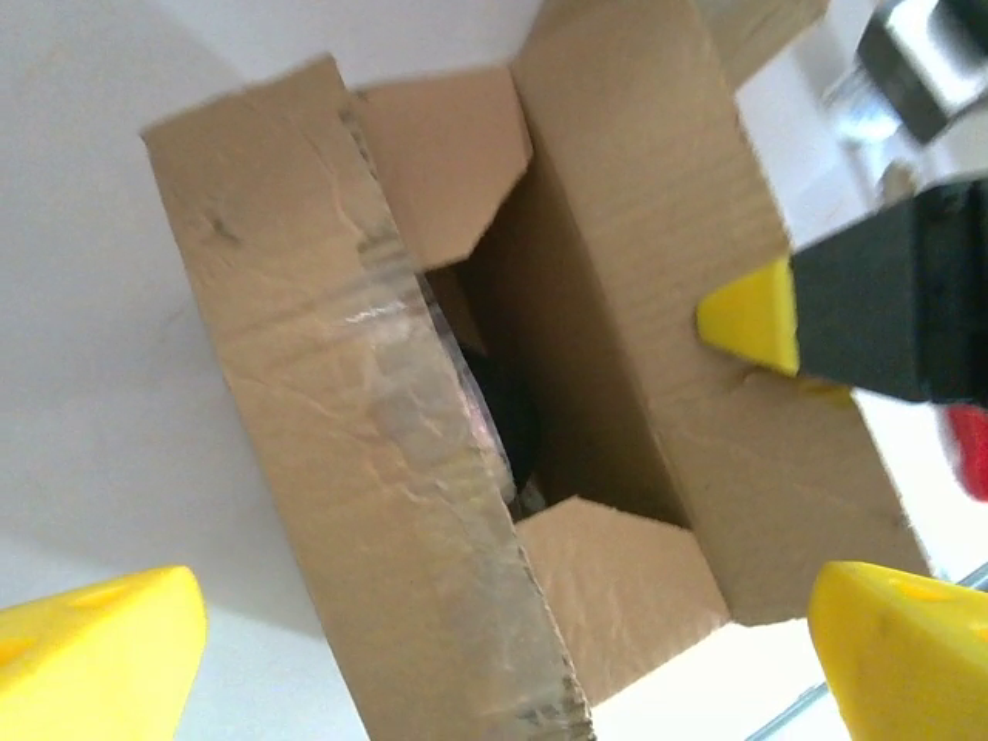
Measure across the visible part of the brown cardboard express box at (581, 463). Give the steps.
True size ≈ 22.4 cm
Edge pixels: (484, 72), (635, 680)
Size in the image = √((635 - 484)² + (680 - 72)²) = 626 px
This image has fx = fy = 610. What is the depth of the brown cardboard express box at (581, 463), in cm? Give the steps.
Distance from the camera = focal length · true size / size in the image = 610 · 22.4 / 626 = 21.8 cm
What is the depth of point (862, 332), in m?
0.17
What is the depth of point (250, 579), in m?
0.32
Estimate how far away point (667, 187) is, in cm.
21.2
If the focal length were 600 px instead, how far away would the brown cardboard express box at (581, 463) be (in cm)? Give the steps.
Distance from the camera = focal length · true size / size in the image = 600 · 22.4 / 626 = 21.5 cm
